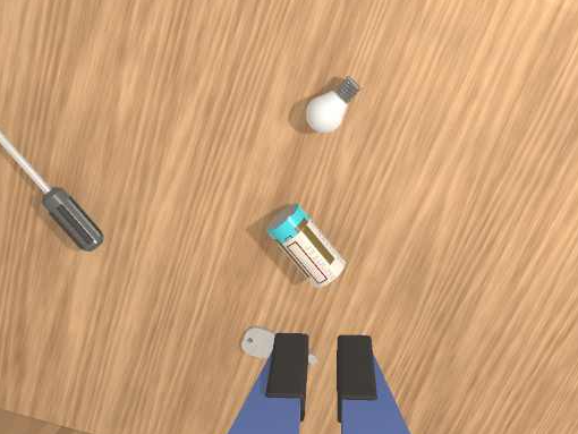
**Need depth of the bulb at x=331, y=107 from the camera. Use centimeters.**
37.7

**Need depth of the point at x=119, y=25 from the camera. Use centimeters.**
38.6

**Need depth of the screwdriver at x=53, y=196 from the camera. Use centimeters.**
41.1

